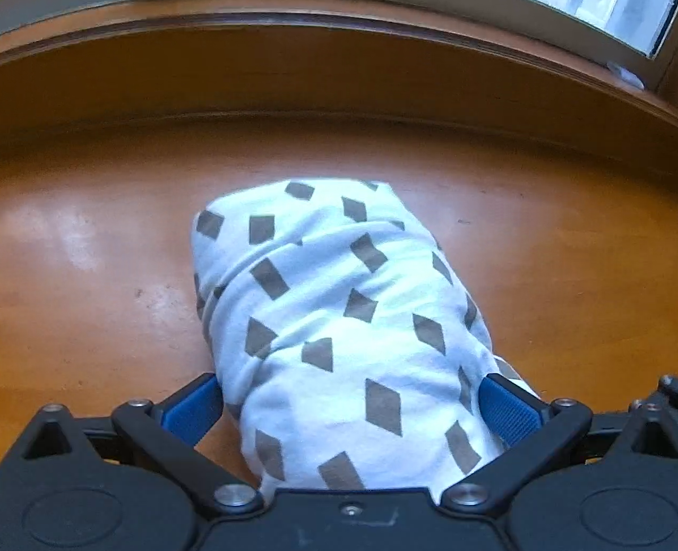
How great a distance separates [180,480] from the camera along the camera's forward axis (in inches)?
2.31

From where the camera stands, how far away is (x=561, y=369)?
0.742ft

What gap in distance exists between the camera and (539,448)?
68 mm

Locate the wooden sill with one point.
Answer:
(288, 27)

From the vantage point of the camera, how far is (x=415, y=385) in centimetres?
11.4

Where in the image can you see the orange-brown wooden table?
(50, 266)

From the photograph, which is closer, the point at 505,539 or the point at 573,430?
the point at 505,539

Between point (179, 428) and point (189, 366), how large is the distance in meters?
0.107

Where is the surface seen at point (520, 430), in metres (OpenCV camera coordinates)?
(0.053, 0.046, 0.101)

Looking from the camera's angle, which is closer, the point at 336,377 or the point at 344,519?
the point at 344,519

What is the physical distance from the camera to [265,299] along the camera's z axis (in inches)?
5.17

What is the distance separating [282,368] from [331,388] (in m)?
0.017

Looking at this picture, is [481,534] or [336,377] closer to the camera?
[481,534]

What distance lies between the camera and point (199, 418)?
0.376ft

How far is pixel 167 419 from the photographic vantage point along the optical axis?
9.5 centimetres

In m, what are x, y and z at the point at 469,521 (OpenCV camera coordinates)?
(0.020, 0.038, 0.049)

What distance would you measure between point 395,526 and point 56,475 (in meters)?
0.061

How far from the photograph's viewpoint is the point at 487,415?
0.122m

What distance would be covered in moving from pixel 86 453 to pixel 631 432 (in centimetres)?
11.7
